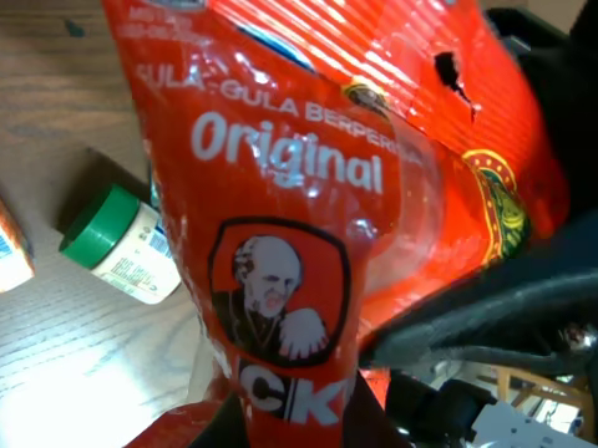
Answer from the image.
what is distance of the spot at (531, 39) to the camera
[inches]
5.1in.
How far is the spot at (547, 103) away from the spot at (209, 286), in inches?
4.1in.
Is the spot at (488, 347) or the spot at (209, 286) the nearer one?
The spot at (209, 286).
